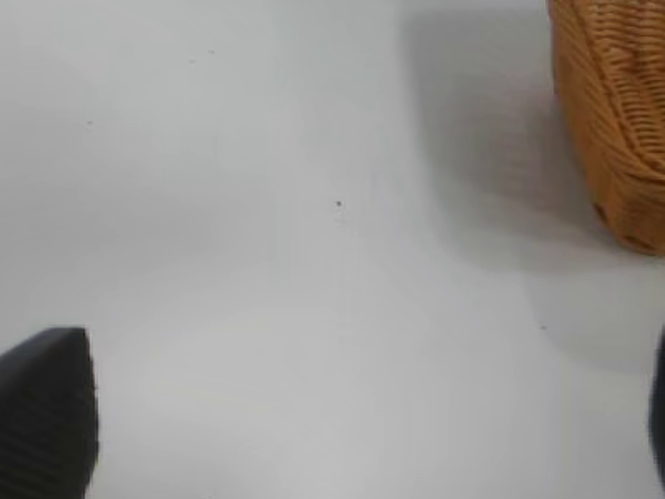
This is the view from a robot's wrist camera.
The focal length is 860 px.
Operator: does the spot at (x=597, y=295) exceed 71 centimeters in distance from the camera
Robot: no
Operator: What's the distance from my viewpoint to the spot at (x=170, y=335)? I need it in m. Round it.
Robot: Around 0.40 meters.
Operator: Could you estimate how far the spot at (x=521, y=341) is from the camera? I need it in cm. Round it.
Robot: The depth is 40 centimeters.
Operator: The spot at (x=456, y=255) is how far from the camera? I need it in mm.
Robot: 429 millimeters from the camera.
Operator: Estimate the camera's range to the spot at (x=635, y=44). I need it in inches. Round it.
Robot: I'd estimate 20 inches.
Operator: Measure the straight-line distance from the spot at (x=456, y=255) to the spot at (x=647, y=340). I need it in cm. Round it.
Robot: It comes to 10 centimeters.
